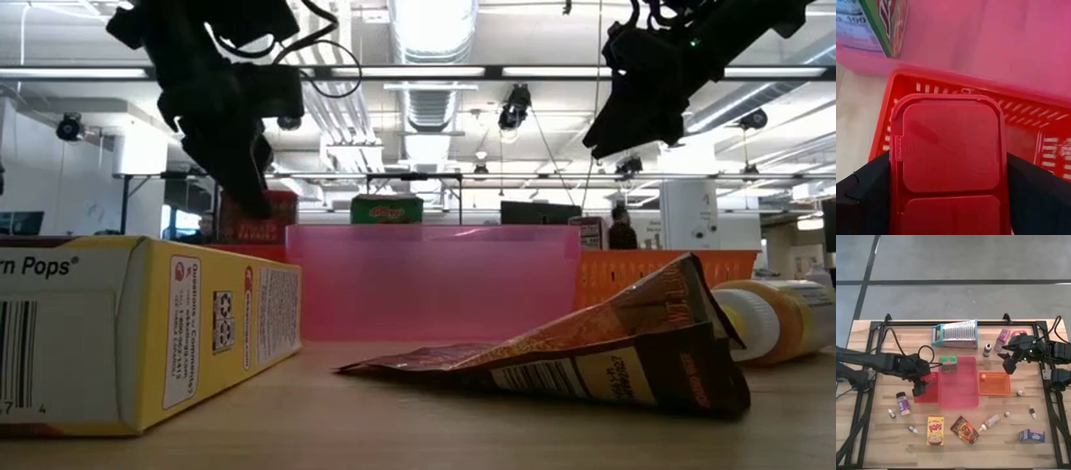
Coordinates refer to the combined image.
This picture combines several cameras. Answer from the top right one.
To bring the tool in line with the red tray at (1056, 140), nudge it right.
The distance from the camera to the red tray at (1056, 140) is 17 cm.
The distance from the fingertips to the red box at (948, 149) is 3 cm.
